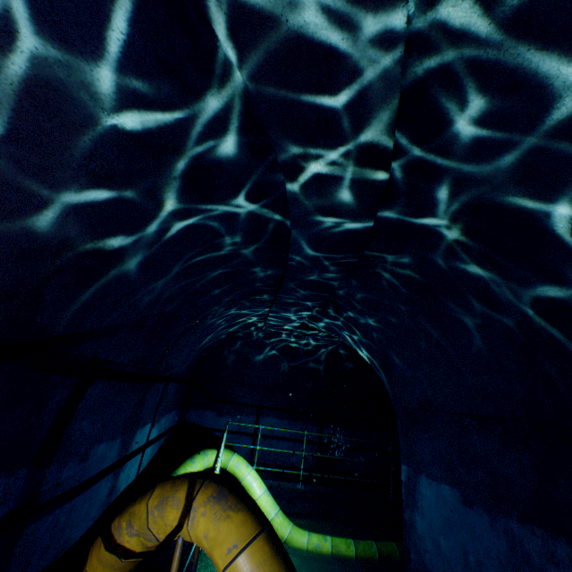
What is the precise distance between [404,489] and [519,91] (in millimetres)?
5651

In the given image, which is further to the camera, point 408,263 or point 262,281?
point 262,281

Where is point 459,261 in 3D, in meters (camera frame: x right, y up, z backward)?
(1.60, 0.23, -2.63)

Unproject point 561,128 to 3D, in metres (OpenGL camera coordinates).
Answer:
(1.32, 0.75, -1.37)

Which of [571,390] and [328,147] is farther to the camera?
[571,390]

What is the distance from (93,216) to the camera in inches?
78.2

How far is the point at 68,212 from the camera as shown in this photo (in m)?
1.87

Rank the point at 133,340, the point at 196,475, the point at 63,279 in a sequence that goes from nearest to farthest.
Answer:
the point at 63,279, the point at 196,475, the point at 133,340

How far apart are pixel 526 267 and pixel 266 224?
2233 millimetres

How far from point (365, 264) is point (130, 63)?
295cm

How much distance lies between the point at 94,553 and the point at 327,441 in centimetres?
783

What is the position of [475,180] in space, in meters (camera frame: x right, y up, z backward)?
(1.26, 0.70, -1.90)

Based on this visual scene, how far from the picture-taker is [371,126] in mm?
1717

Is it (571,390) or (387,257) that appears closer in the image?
(571,390)

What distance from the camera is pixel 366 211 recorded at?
248cm

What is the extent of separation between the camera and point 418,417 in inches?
184

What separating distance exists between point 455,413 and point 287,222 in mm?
3404

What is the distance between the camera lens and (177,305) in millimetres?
3785

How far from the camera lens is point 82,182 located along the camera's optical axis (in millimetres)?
1812

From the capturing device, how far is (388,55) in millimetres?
1358

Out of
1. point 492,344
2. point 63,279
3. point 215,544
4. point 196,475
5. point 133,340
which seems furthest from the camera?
point 133,340

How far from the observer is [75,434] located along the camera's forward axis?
287cm

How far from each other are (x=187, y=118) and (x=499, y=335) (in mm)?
3304
